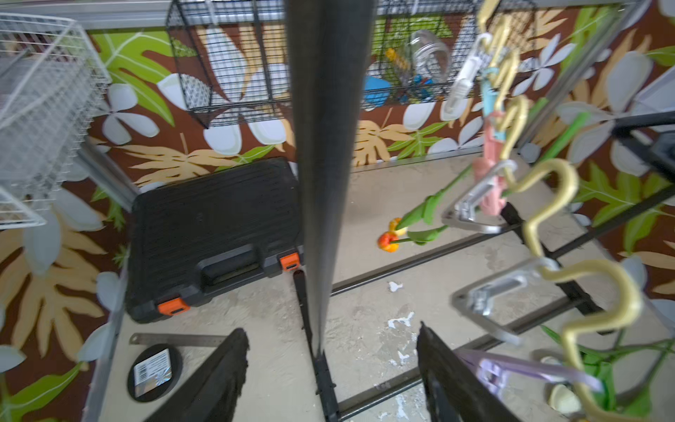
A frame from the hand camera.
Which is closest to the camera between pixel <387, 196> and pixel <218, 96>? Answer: pixel <218, 96>
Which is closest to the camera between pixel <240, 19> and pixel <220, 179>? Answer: pixel <240, 19>
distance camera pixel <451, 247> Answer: 58.0 cm
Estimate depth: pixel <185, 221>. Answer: 50.7 cm
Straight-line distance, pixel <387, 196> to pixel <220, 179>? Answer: 43.3 cm
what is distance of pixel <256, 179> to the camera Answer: 57.5 cm
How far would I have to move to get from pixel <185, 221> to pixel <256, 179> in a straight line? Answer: 17.3 cm
